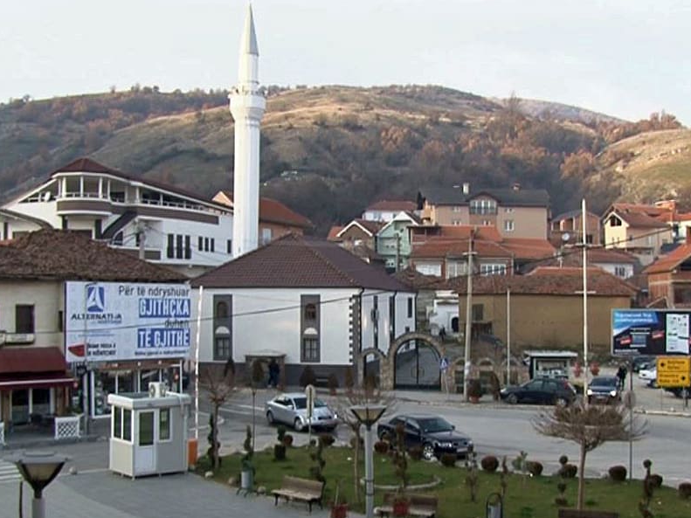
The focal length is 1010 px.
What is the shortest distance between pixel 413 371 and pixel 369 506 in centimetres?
4430

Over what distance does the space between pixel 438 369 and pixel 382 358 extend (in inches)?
209

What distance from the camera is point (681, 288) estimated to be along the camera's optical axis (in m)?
69.4

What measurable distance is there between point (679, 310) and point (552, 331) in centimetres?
1629

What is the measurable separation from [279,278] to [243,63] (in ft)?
86.3

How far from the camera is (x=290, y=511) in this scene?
2302 cm

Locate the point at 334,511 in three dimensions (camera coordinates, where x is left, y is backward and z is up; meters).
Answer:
(0.24, -21.22, -5.29)

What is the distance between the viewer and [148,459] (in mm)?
27451

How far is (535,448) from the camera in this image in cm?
3329

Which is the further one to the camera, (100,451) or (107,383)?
(107,383)

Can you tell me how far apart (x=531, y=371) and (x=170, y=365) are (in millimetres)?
20121

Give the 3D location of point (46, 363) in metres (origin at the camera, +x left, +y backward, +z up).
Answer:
(10.91, -36.95, -3.83)

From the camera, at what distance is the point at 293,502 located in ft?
78.0

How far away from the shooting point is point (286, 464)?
28719mm

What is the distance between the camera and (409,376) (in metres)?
57.2

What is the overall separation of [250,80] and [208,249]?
1321 cm

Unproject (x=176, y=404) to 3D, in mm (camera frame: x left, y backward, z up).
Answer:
(4589, -27421, -3950)

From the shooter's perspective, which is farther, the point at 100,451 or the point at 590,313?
the point at 590,313

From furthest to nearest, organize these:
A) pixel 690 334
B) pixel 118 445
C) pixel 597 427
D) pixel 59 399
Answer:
pixel 690 334 > pixel 59 399 > pixel 118 445 > pixel 597 427

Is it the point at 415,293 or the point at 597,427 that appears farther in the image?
the point at 415,293

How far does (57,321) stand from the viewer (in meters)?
39.1

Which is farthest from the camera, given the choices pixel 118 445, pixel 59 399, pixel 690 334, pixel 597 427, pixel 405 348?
pixel 405 348

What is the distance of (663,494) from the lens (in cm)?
2415
